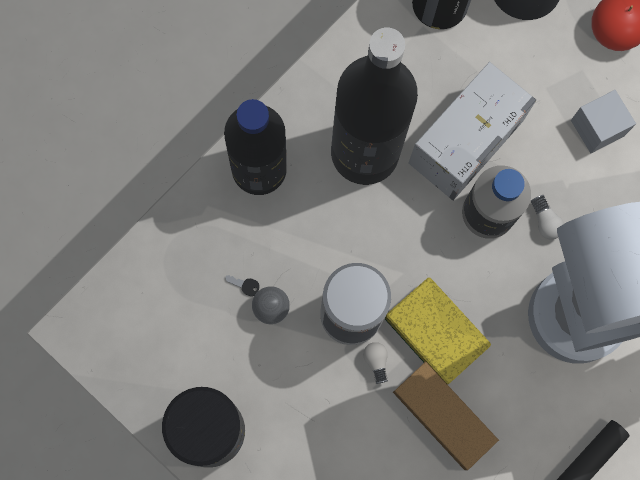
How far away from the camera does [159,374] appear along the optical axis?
114.2 cm

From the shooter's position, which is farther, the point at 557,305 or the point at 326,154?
the point at 326,154

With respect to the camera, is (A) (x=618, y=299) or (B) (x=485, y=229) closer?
(A) (x=618, y=299)

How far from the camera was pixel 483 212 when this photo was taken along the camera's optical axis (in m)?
1.102

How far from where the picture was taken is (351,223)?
1.182 metres

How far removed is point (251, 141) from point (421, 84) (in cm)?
26.4

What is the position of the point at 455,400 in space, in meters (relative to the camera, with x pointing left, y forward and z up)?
(-0.140, 1.120, -0.166)

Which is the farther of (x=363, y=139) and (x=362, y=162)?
(x=362, y=162)

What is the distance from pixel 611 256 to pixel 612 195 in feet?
1.303

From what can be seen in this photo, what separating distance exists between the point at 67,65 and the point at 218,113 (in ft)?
0.907

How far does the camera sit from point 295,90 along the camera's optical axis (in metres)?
1.214

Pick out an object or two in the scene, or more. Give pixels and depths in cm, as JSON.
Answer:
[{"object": "bottle", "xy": [373, 111], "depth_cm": 99.0}, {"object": "ball", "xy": [270, 305], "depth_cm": 112.1}]

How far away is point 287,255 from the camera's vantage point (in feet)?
3.848

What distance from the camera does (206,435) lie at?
3.350 ft

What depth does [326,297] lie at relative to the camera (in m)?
1.041

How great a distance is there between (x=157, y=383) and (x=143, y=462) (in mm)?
642

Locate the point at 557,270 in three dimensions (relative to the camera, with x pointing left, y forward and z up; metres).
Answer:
(-0.231, 1.057, -0.030)

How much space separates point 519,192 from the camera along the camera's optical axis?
107.0 cm
